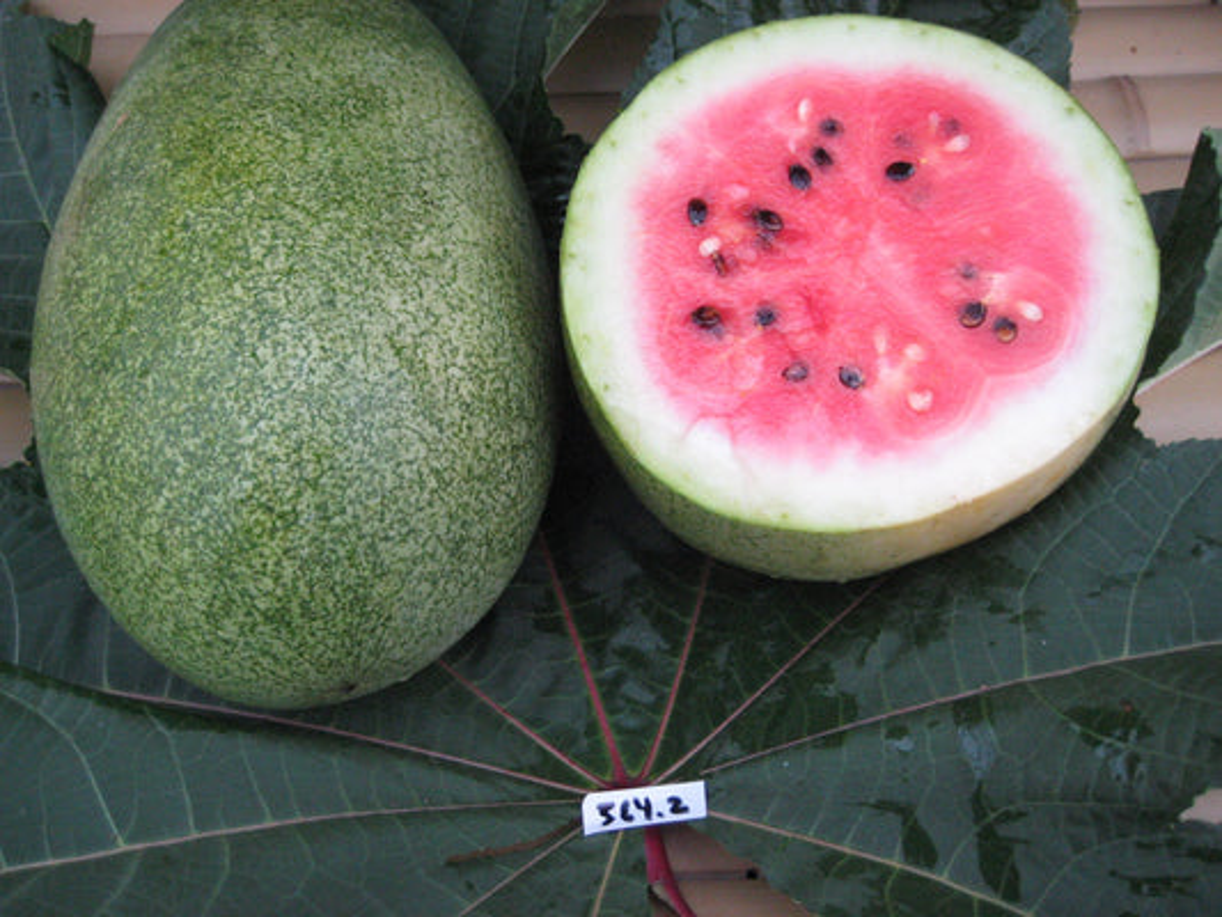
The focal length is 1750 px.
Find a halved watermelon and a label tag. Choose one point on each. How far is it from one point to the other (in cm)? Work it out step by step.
Halved watermelon: pixel (851, 292), depth ≈ 51.6 cm
Label tag: pixel (643, 808), depth ≈ 54.1 cm
Difference across the image ≈ 16.8 cm
Depth difference = 54.1 - 51.6 = 2.5 cm
Straight-line distance = √(difference across the image² + depth difference²) = √(16.8² + 2.5²) = 17.0 cm
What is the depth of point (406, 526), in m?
0.49
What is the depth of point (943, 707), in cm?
54.1
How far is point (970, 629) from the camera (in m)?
0.54
